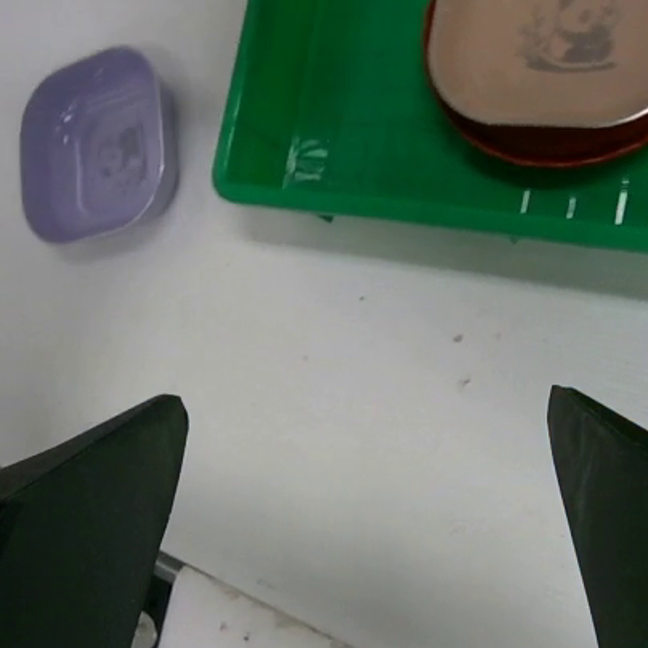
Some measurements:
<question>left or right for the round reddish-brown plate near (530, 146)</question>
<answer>right</answer>
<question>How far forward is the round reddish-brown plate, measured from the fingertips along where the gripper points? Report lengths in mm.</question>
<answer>221 millimeters</answer>
